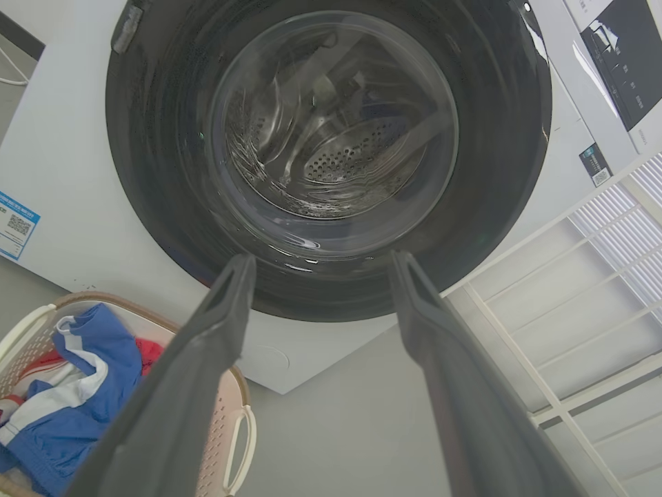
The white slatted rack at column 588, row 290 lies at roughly 171 centimeters from the camera.
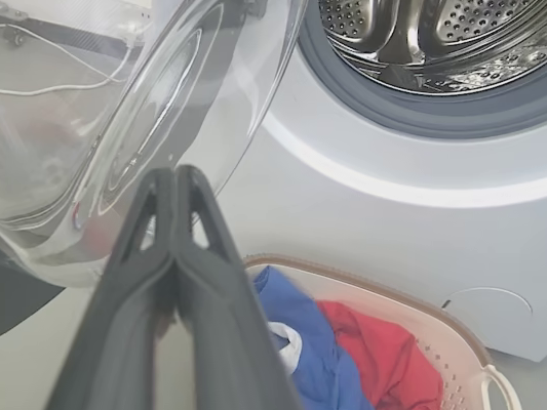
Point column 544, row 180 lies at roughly 59 centimeters from the camera.
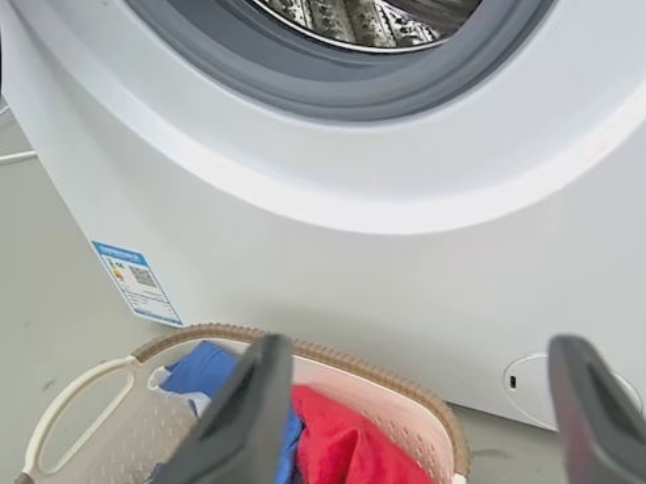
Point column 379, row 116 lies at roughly 44 centimeters from the camera.
